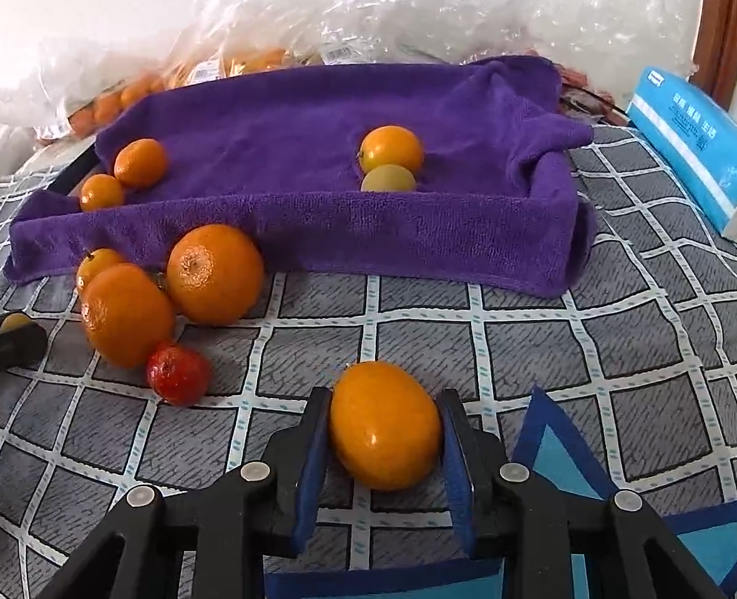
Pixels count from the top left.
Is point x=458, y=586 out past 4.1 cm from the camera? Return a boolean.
true

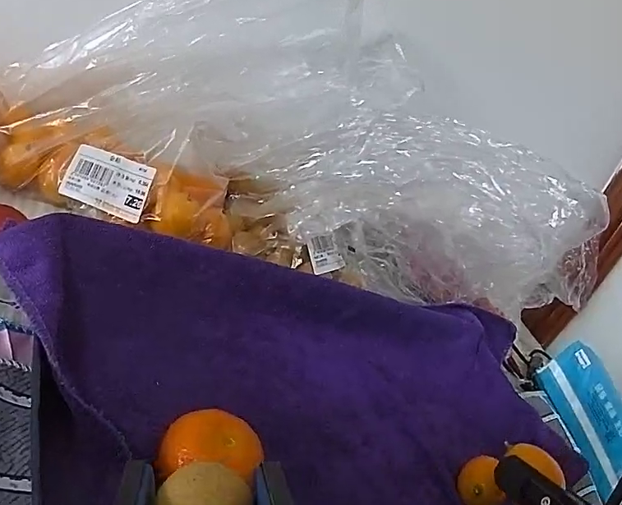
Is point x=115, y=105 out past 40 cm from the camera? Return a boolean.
false

